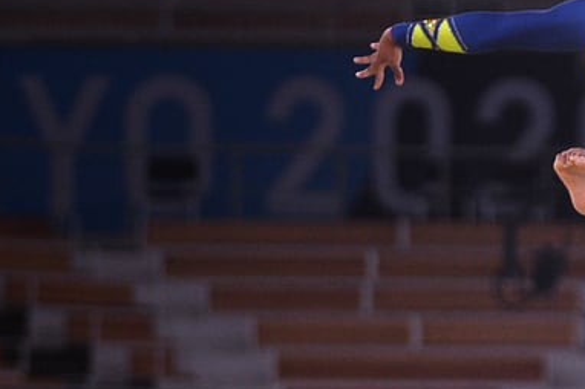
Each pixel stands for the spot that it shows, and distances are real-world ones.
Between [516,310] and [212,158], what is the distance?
4.34 metres

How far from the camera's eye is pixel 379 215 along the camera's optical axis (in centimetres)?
3222

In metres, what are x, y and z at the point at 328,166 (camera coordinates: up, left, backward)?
(0.22, -0.28, -32.28)

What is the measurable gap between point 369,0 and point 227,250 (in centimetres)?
268

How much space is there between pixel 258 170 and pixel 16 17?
2.22 meters

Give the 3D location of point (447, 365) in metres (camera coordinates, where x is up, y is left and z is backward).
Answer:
(-1.15, -1.04, -27.94)

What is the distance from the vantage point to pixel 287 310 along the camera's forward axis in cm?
2918

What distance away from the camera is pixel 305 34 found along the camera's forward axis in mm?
31983

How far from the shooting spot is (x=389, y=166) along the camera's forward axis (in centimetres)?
3222

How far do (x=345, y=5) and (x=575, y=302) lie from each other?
3.83m

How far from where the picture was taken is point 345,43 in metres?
31.9

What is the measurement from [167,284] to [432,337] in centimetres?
243

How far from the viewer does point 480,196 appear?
30496 millimetres

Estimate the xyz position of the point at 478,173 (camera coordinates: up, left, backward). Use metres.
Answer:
(0.15, -1.37, -30.70)

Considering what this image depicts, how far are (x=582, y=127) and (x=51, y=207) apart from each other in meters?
4.16

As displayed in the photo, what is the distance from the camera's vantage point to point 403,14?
31334mm

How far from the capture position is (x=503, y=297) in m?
27.5

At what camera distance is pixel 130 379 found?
93.3 feet
